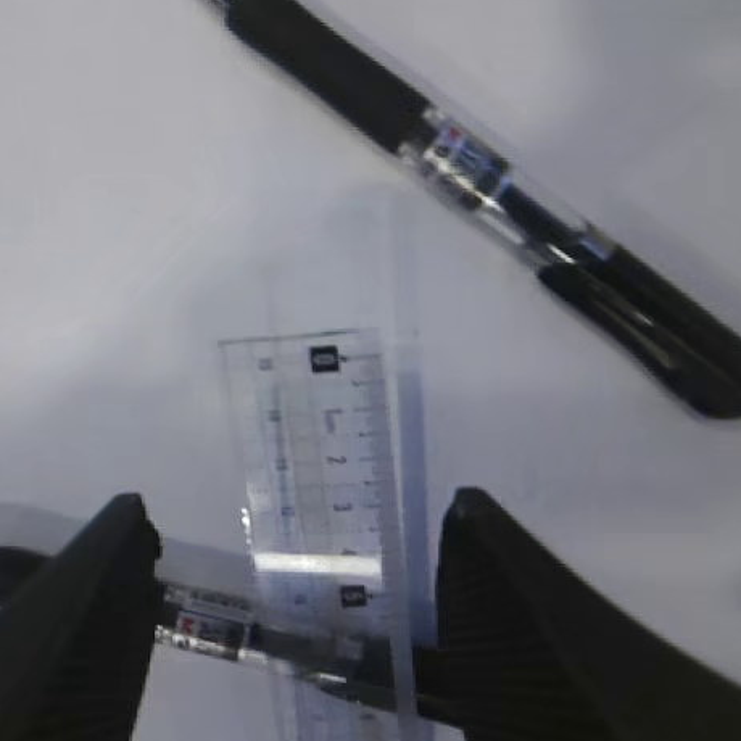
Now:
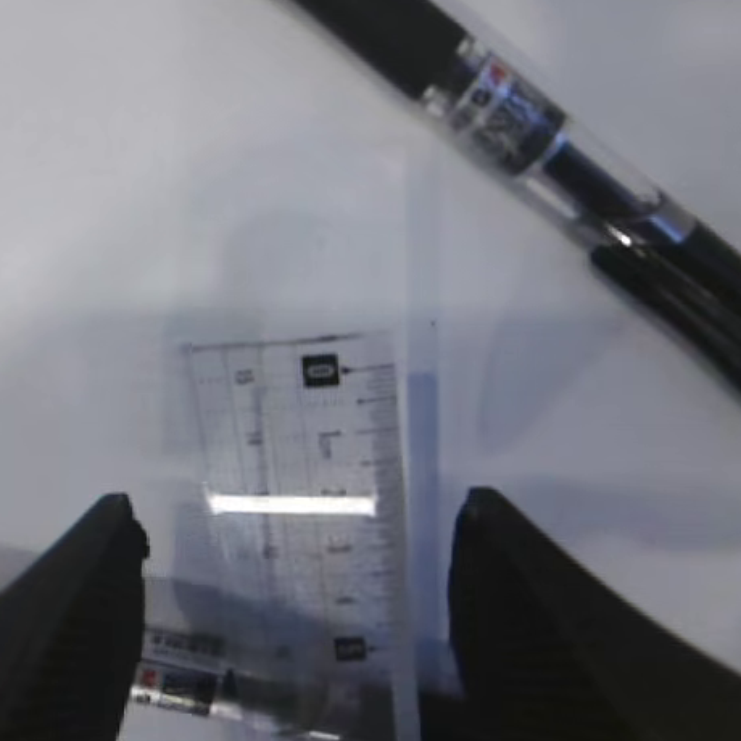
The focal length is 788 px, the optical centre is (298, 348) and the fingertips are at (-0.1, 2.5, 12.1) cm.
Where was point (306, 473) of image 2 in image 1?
[315, 444]
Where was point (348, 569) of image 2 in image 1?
[350, 525]
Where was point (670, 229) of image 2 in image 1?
[597, 250]
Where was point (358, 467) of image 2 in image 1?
[356, 438]
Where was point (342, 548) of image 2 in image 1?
[344, 507]
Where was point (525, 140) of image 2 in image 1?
[478, 183]
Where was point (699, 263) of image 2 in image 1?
[623, 278]
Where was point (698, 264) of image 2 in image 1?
[622, 279]
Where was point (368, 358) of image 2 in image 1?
[361, 349]
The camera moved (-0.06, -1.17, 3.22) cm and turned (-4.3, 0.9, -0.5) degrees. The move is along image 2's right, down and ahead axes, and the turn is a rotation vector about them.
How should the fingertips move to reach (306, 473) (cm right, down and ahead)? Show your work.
Same point in image 1: (315, 444)
Lens distortion: small
With the camera's turn undone = (315, 444) rotated by (4.3, -0.9, 0.5) degrees = (302, 384)
Parallax in y = 384 - 473 = -89 px
Pixels from centre = 384 - 348 = 36 px
Depth = (focal length · move down - pixels from centre · move ahead) / parallax = (788 · (-1.17) - 36 · 3.22) / (-89) = (-921.96 - 115.92) / (-89) = -1037.88 / (-89) = 11.7 cm
Right of the camera = (x - centre x) · depth / focal length = (306 - 298) · 11.7 / 788 = 0.1 cm
Down from the camera = (y - centre y) · depth / focal length = (473 - 348) · 11.7 / 788 = 1.9 cm
Offset = (right, down, depth) - fingertips = (0.1, 1.9, 11.7) - (-0.1, 2.5, 12.1) = (0.2, -0.6, -0.4) cm
Is that point where the fingertips would close? yes
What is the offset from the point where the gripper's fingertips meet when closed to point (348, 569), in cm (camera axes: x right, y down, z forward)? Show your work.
Same point in image 1: (350, 525)
Lens distortion: small
With the camera's turn undone = (350, 525) rotated by (4.3, -0.9, 0.5) degrees = (336, 464)
Parallax in y = 464 - 569 = -105 px
Pixels from centre = 464 - 348 = 116 px
Depth = (focal length · move down - pixels from centre · move ahead) / parallax = (788 · (-1.17) - 116 · 3.22) / (-105) = (-921.96 - 373.52) / (-105) = -1295.48 / (-105) = 12.3 cm
Right of the camera = (x - centre x) · depth / focal length = (348 - 298) · 12.3 / 788 = 0.8 cm
Down from the camera = (y - centre y) · depth / focal length = (569 - 348) · 12.3 / 788 = 3.4 cm
Offset = (right, down, depth) - fingertips = (0.8, 3.4, 12.3) - (-0.1, 2.5, 12.1) = (0.9, 0.9, 0.2) cm
Is that point where the fingertips would close? yes
